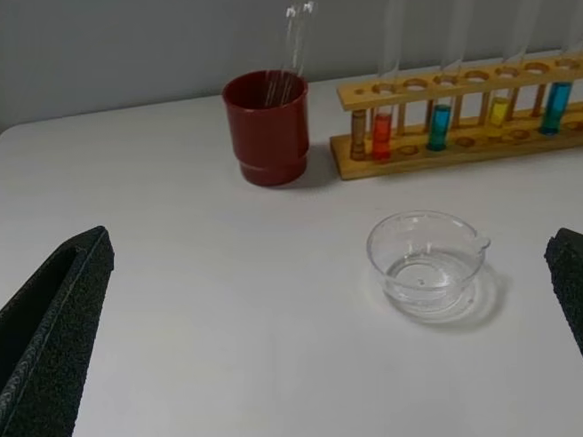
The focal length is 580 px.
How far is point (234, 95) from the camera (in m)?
0.560
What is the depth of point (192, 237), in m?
0.520
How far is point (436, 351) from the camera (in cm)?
41.2
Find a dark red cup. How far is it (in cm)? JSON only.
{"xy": [267, 129], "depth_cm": 53.9}
